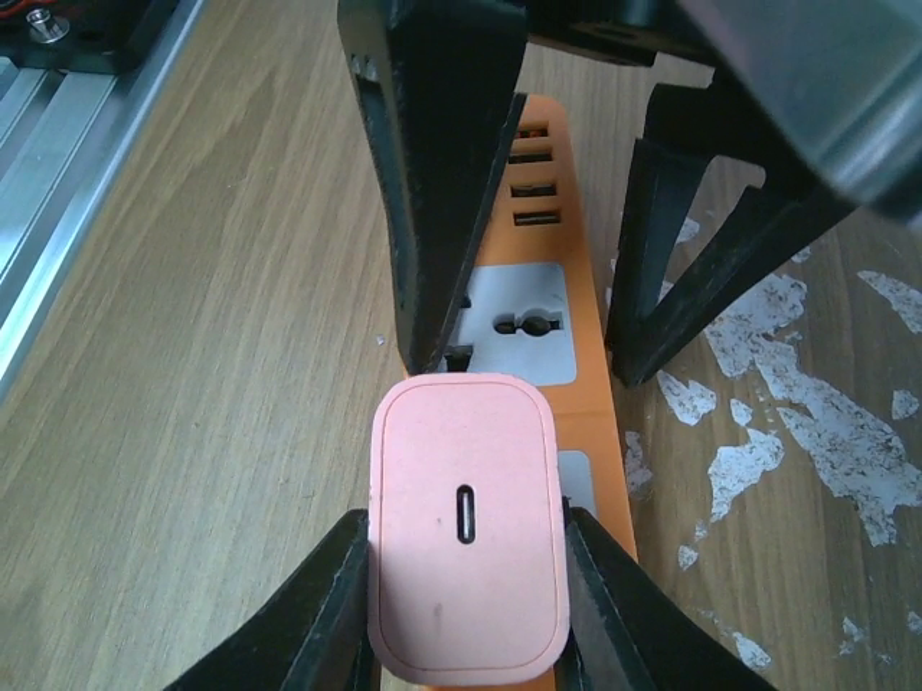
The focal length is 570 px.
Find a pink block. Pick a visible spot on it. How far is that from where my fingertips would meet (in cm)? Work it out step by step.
Where the fingertips would meet: at (466, 541), depth ≈ 9.6 cm
Pink block: at (476, 612), depth ≈ 7.4 cm
Ahead = object depth - fingertip depth = 7.4 - 9.6 = -2.2 cm
Right of the fingertips ≈ 0.1 cm
Down from the fingertips ≈ 0.2 cm
Straight-line distance = √(ahead² + right² + down²) = √((-2.2)² + 0.1² + 0.2²) = 2.2 cm
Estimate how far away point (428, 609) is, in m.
0.075
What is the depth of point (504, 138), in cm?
8.9
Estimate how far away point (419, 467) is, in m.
0.081
